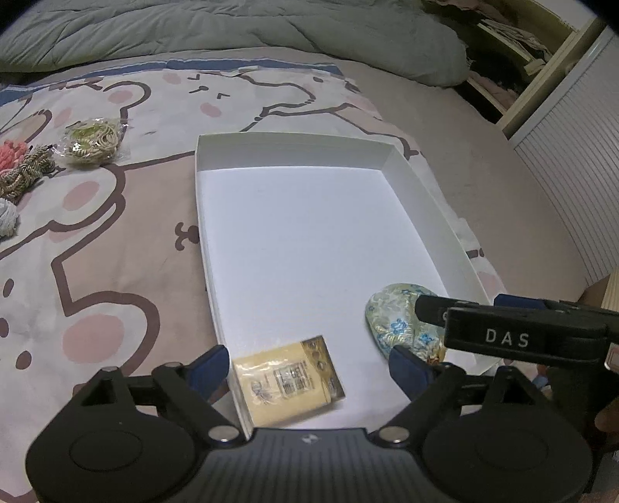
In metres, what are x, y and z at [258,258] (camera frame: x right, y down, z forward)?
(-0.049, -0.023, 0.275)

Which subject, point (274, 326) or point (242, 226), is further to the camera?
point (242, 226)

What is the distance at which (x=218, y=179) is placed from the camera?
12.05 inches

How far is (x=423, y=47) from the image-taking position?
70.1cm

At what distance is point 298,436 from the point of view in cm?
6.1

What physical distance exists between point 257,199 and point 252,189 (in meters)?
0.017

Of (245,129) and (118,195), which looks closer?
(118,195)

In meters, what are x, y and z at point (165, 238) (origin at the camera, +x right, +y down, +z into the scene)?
(-0.139, -0.042, 0.252)

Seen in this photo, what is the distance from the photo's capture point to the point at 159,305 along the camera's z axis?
22.2cm

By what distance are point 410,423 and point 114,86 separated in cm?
57.8

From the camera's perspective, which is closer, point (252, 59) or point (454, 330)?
point (454, 330)

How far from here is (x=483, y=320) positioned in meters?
0.108

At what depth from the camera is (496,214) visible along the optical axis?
51.7cm

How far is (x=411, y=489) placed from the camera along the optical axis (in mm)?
42

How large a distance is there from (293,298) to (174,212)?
0.500ft

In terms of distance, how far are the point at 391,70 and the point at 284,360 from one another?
3.131 ft

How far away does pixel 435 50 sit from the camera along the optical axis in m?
0.714
